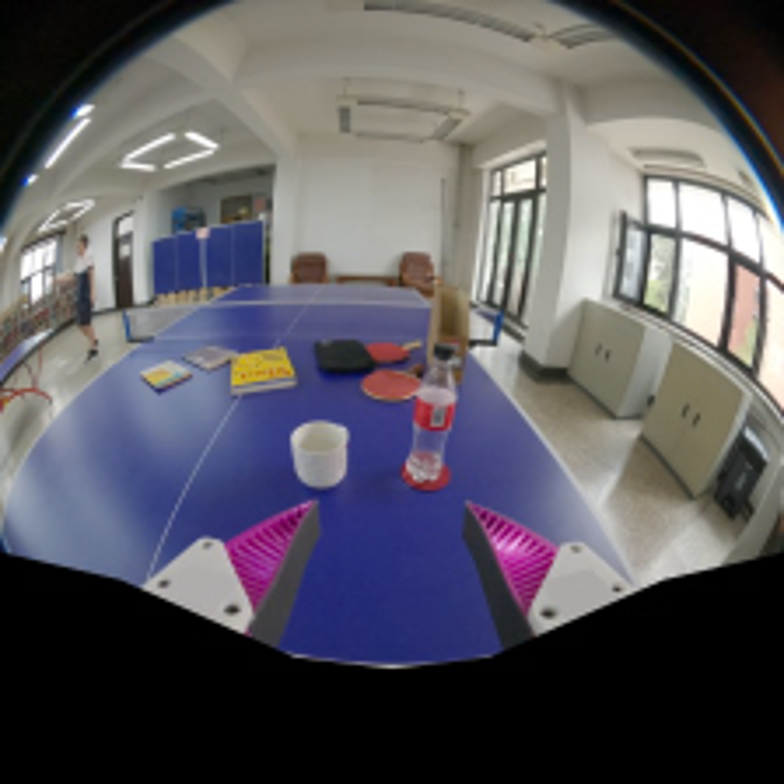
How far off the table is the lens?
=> ~391 mm
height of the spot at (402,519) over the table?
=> ~0 mm
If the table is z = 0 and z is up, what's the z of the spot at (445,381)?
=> ~197 mm
